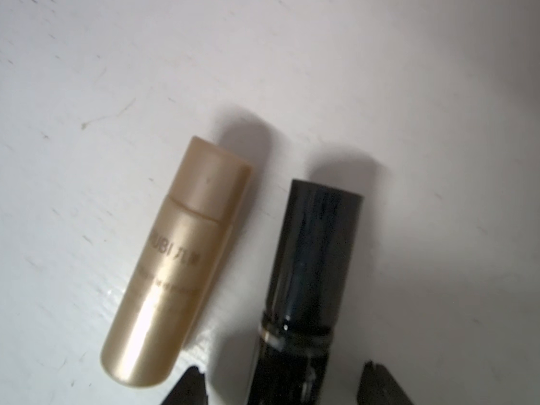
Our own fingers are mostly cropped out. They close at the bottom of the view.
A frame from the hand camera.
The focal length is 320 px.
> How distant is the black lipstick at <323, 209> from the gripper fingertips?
5.1 cm
